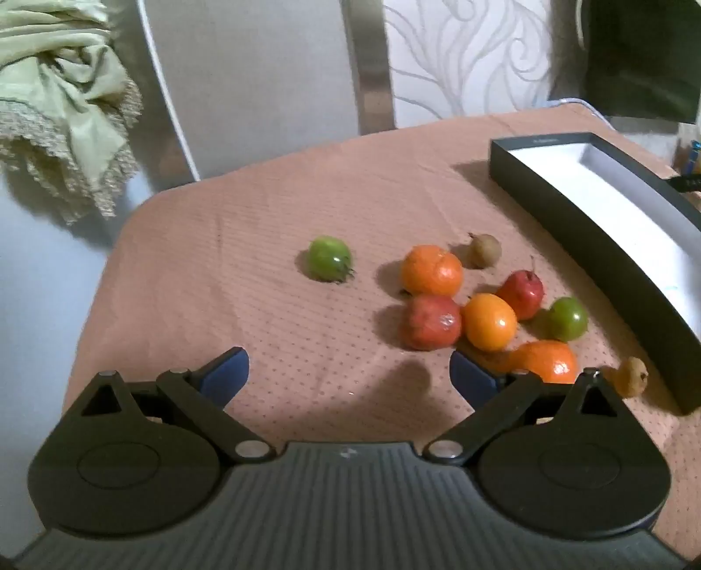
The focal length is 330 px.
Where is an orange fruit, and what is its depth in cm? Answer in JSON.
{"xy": [432, 270], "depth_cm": 19.5}
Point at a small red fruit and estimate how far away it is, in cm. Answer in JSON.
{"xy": [524, 291], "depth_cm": 17.7}
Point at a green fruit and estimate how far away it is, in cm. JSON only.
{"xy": [568, 317], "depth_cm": 16.2}
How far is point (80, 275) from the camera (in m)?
0.417
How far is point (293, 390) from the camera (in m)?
0.179
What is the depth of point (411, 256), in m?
0.205
